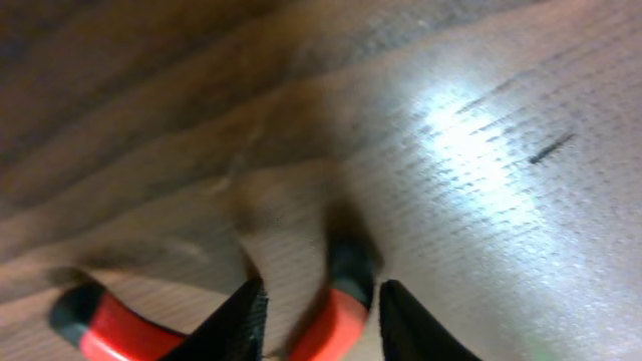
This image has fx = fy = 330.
Q1. camera to the spot at x=211, y=299 longer than camera to the spot at x=579, y=47?
A1. yep

Q2. Find the depth of the spot at x=400, y=182. Reply in plain English.
A2. Around 7.6 centimeters.

Q3. Find the depth of the spot at x=593, y=190. Reply in plain English.
A3. That's 8.5 centimeters.

Q4. In three-dimensional space, how far apart are the spot at x=593, y=190 and the spot at x=400, y=182? Reply in plain English.
A4. About 5.4 centimeters apart.

Q5. How far from the spot at x=579, y=47 is the spot at x=211, y=299? Reply in plain English.
A5. I'd say 10.8 centimeters.

